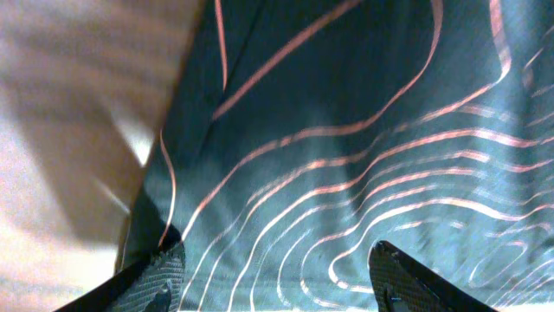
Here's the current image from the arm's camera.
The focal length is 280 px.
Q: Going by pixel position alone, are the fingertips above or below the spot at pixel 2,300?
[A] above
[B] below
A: [A]
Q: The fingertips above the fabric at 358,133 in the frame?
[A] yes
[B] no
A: [B]
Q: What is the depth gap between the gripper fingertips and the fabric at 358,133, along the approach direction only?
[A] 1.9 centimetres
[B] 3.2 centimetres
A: [A]
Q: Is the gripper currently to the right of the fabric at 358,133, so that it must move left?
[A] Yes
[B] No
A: [B]
